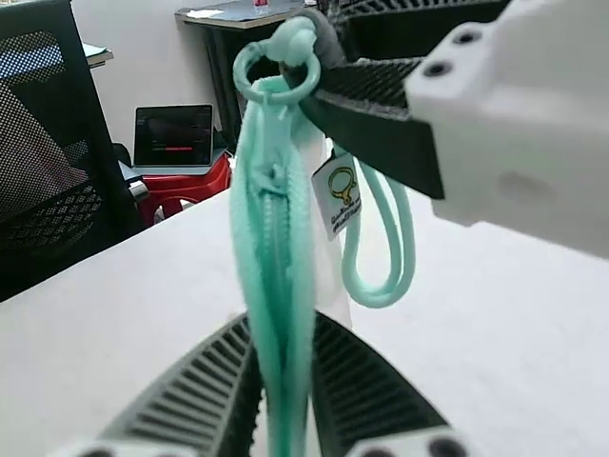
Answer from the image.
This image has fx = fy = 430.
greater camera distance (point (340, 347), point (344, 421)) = point (340, 347)
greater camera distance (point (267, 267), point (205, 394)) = point (267, 267)
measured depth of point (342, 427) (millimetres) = 85
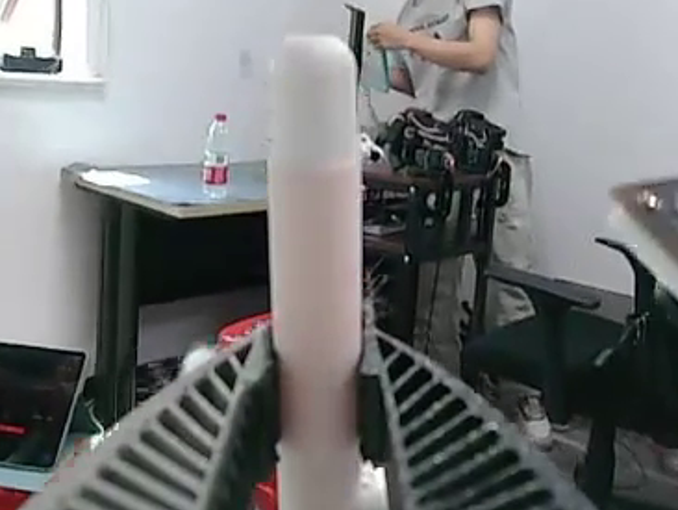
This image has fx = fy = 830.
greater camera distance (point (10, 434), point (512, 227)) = point (512, 227)
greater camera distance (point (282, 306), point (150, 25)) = point (150, 25)
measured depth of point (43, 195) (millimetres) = 2462
